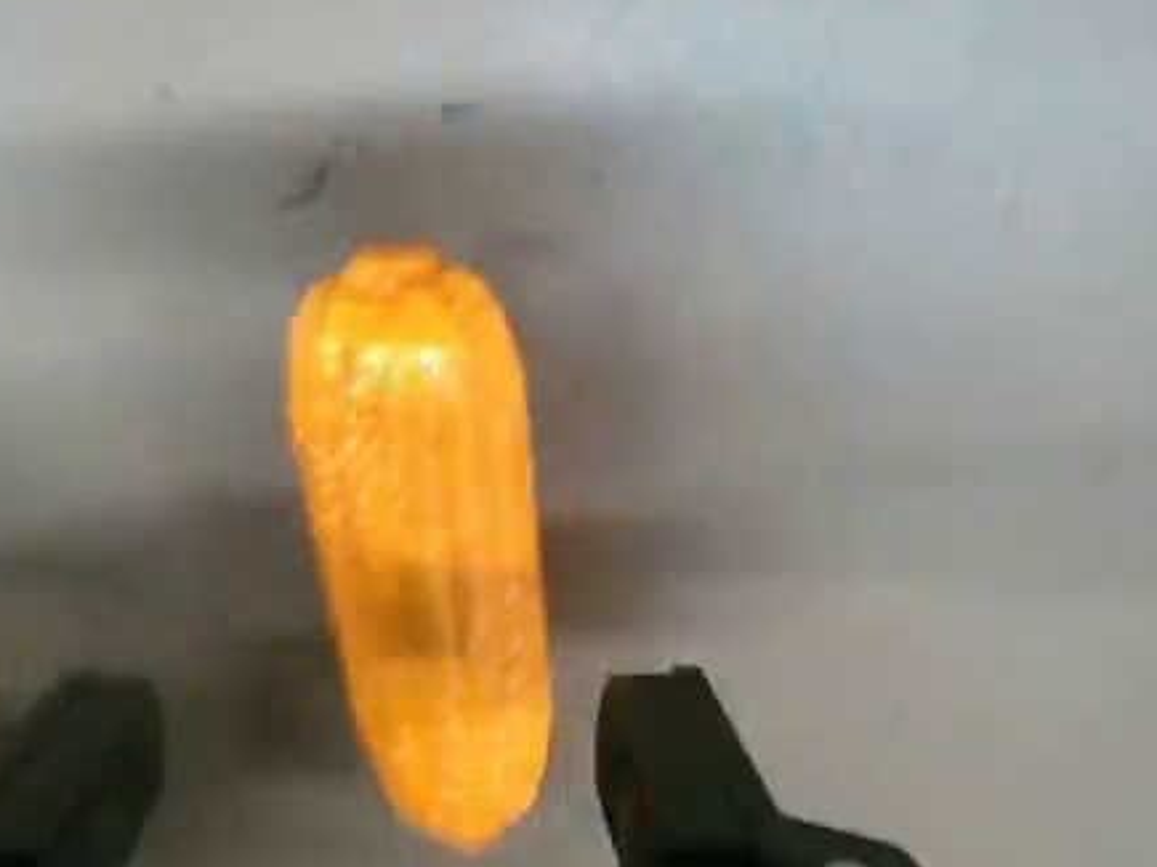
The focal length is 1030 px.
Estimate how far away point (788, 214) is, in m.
0.209
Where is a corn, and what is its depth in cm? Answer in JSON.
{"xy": [408, 424], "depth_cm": 18.3}
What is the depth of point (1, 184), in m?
0.227
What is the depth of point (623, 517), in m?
0.228
